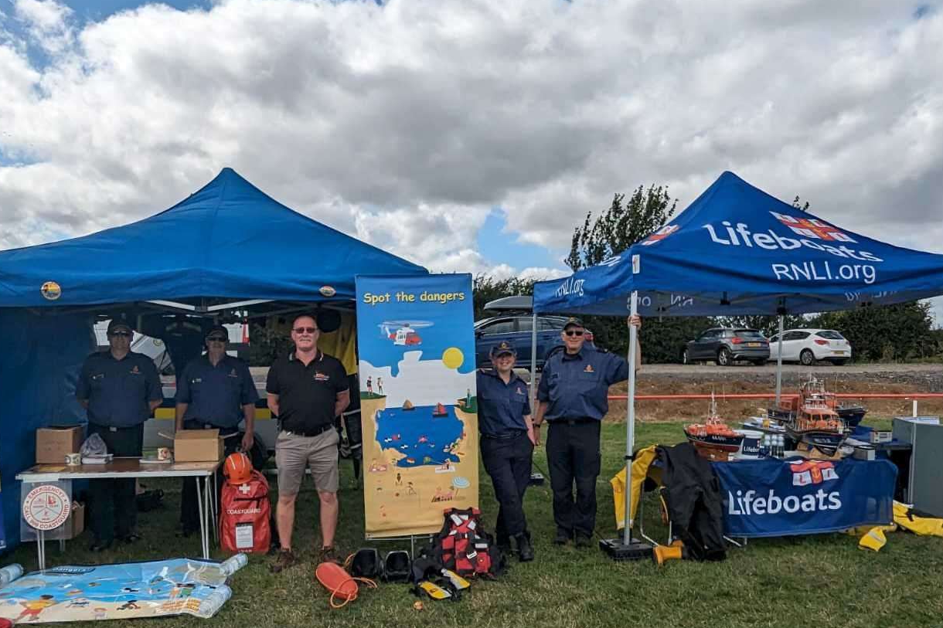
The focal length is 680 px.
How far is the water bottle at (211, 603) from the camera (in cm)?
386.9
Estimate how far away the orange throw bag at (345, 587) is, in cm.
404.3
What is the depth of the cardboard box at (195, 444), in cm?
498.8
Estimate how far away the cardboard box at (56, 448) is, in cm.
497.7
